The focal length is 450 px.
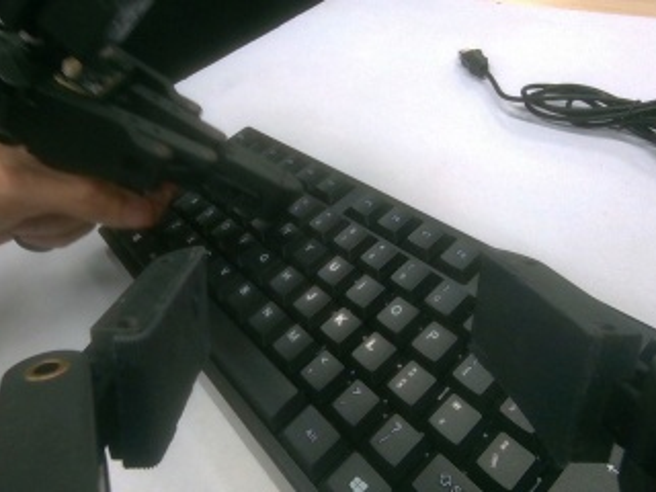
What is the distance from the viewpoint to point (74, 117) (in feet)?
0.55

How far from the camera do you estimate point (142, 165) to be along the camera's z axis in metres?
0.18

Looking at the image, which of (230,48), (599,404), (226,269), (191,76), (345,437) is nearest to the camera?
(599,404)

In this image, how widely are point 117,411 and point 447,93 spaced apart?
1.064ft

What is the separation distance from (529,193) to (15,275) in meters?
0.33

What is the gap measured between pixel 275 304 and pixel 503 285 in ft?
0.44

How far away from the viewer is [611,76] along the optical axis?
30.8 centimetres

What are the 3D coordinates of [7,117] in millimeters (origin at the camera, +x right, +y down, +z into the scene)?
(-124, -50, 164)

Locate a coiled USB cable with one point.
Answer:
[628, 105]

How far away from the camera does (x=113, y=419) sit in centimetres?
6.9

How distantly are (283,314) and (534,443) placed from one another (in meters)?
0.10

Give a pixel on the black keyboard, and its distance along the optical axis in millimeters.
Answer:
(359, 308), 192 millimeters

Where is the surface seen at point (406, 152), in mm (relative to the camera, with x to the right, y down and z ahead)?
(51, -61, 294)

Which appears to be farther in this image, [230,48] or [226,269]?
[230,48]

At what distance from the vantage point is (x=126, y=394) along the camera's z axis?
0.07m

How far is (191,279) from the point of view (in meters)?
0.09

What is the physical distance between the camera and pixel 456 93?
33.3cm

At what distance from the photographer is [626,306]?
0.19m

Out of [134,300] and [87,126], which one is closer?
[134,300]
